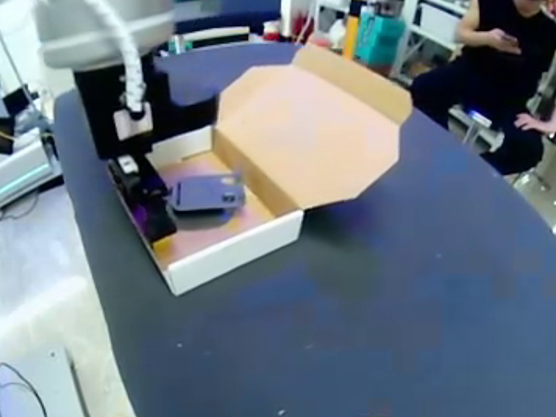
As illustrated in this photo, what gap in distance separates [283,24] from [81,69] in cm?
391.8

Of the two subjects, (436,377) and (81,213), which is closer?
(436,377)

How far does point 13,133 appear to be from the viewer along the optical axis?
124.8 centimetres

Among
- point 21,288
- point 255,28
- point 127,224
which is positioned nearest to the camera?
point 127,224

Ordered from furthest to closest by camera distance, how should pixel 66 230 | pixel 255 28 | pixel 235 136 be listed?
pixel 255 28
pixel 66 230
pixel 235 136

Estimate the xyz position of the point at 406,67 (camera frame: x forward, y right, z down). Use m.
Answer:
(2.833, 1.250, -1.441)

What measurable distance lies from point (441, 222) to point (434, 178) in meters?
0.105

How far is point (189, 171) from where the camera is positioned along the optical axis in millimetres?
414

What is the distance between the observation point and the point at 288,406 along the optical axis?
0.221 metres

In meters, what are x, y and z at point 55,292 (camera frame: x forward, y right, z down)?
(1.069, -0.896, 0.290)

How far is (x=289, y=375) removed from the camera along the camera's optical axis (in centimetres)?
24.1

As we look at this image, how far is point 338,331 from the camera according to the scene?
0.903ft

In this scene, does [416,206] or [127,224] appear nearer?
[127,224]

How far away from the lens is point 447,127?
1.289 meters

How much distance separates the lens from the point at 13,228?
130.7cm

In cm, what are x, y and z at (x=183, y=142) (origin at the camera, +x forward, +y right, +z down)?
(41.4, -11.9, -9.0)

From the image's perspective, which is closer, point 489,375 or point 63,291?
point 489,375

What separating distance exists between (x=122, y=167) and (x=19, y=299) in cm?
129.0

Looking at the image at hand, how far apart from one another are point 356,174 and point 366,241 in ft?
0.295

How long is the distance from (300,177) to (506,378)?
1.012 feet

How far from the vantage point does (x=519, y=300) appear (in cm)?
33.3

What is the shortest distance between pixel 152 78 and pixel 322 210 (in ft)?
0.795

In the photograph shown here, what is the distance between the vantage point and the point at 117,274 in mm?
297
